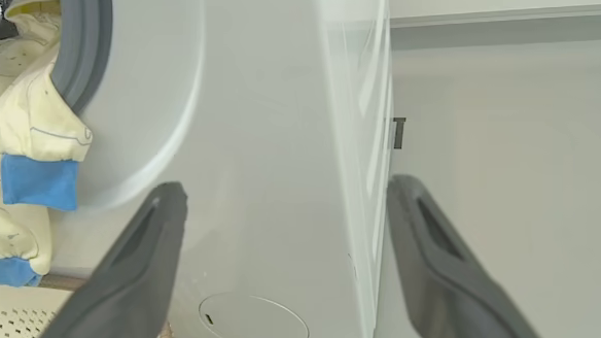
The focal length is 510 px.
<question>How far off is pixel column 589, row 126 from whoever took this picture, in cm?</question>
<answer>From the lens, pixel column 589, row 126 is about 79.7cm away.</answer>
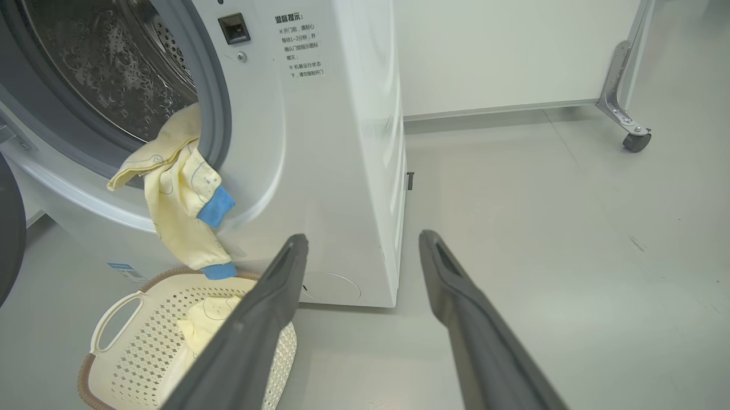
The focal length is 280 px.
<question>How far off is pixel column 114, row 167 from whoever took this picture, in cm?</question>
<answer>From the lens, pixel column 114, row 167 is about 39.1cm away.</answer>
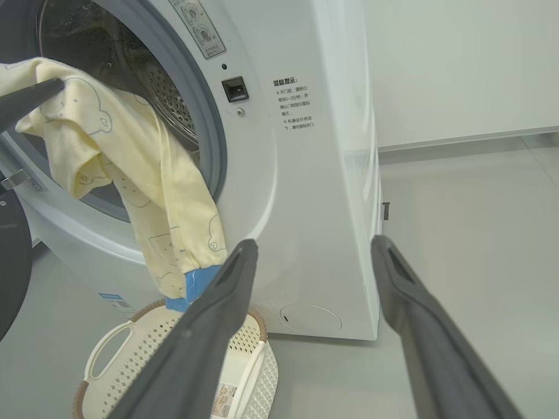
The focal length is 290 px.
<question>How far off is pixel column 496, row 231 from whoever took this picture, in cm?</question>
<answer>From the lens, pixel column 496, row 231 is about 63.5cm away.</answer>
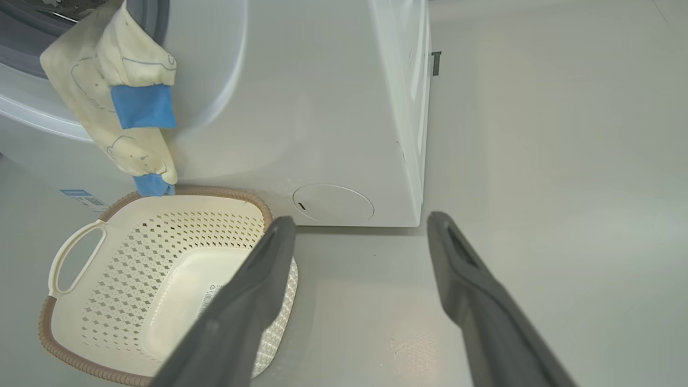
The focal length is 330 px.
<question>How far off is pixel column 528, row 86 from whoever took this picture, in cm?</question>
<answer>From the lens, pixel column 528, row 86 is about 61.9cm away.</answer>
